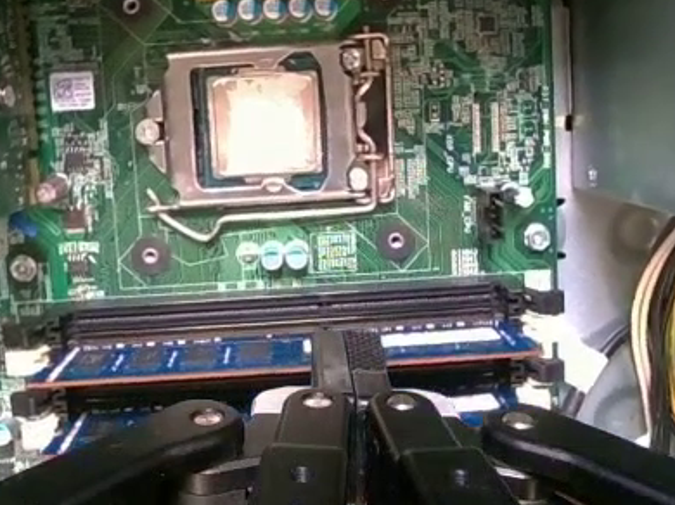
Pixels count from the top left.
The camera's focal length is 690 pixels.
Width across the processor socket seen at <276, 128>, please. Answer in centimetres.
5.1 cm.
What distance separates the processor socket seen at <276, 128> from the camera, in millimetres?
201 mm.
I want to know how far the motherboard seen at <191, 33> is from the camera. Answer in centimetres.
20.3 cm.
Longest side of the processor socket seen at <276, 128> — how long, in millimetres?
73 mm.
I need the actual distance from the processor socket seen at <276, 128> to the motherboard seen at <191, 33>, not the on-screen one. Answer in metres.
0.038 m.
